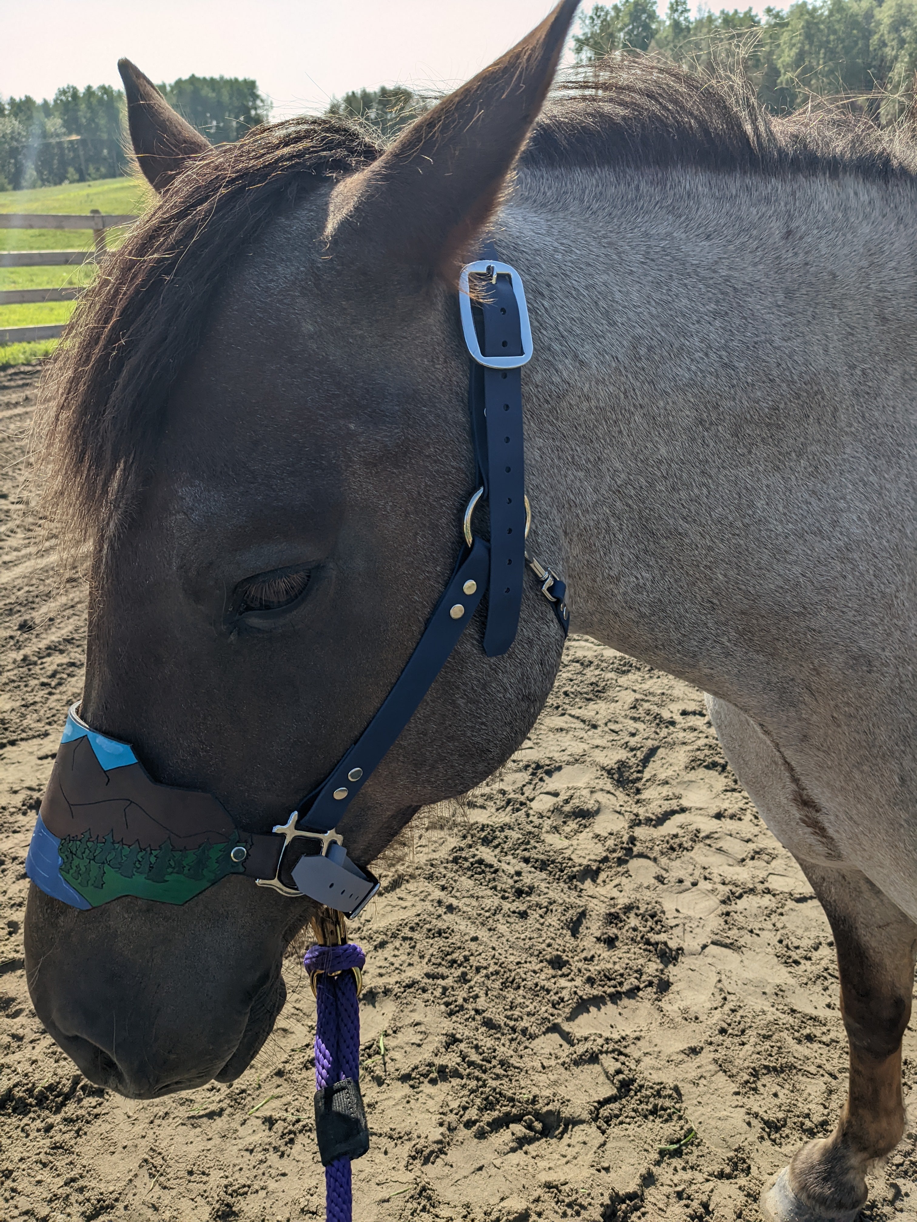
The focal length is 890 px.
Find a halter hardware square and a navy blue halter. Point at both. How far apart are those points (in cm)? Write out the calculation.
Halter hardware square: at (470, 320), depth ≈ 50.2 cm
Navy blue halter: at (461, 595), depth ≈ 52.3 cm
Gap across the image ≈ 15.5 cm
Depth gap = 52.3 − 50.2 = 2.1 cm
Distance = √(gap across the image² + depth gap²) = √(15.5² + 2.1²) = 15.6 cm
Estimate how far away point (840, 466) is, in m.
0.575
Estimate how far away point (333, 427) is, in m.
0.499
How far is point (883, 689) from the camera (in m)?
0.593
